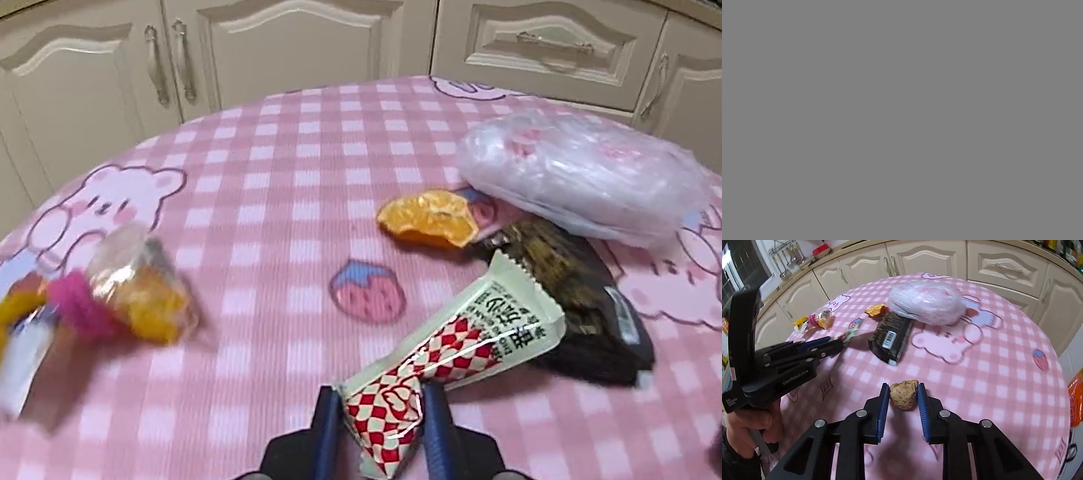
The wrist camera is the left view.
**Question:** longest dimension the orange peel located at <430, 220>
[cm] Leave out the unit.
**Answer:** 4.0

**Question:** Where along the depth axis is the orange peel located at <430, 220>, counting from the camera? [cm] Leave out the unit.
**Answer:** 17.4

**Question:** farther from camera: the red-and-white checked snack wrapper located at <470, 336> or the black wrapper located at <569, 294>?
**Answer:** black wrapper

